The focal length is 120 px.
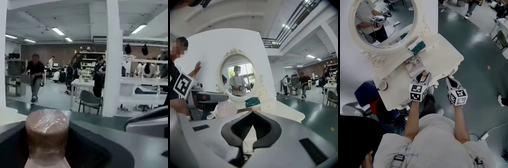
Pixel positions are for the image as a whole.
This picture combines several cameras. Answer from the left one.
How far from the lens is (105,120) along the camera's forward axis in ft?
7.615

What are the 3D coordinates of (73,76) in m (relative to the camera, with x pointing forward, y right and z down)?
(4.412, -0.365, -0.285)

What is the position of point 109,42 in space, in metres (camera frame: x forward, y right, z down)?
(2.118, 0.490, -0.740)

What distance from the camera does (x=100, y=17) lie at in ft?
11.093

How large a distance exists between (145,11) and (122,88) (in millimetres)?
2341

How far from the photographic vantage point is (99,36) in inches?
192.70

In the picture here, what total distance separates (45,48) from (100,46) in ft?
7.599

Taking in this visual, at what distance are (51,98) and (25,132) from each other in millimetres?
3677

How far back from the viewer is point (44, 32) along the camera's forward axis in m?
3.992

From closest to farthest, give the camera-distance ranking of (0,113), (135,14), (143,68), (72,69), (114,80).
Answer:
1. (0,113)
2. (114,80)
3. (143,68)
4. (135,14)
5. (72,69)

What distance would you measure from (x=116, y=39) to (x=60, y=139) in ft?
7.439

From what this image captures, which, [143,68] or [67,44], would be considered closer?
[143,68]

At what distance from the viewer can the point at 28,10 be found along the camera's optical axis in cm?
238.0

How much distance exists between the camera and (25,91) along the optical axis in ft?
12.166

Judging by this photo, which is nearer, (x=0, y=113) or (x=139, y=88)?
(x=0, y=113)

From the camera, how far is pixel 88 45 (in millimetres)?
4768

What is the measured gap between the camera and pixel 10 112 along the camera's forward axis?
18.41 inches

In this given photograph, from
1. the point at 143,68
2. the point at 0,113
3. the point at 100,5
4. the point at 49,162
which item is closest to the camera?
the point at 49,162

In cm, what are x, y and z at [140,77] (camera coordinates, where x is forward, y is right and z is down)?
(299.8, 141.3, -14.4)

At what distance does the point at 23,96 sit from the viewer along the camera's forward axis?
349.4cm

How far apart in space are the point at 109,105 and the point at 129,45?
56.85 inches

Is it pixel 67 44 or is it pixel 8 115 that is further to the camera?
pixel 67 44

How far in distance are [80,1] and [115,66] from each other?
4.851 feet
